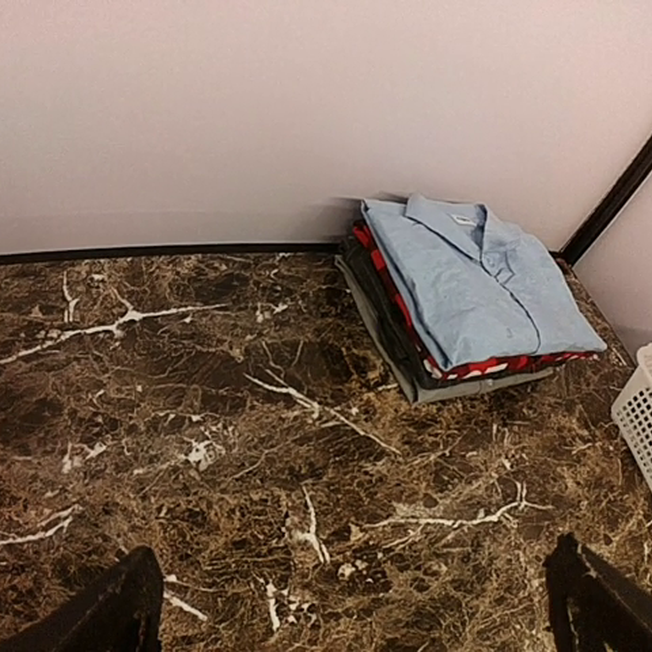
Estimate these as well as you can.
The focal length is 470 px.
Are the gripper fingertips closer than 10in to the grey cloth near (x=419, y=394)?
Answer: no
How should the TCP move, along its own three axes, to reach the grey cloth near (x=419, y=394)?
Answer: 2.8in to the right, then 6.7in down, then 13.6in forward
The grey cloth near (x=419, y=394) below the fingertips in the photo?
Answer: no
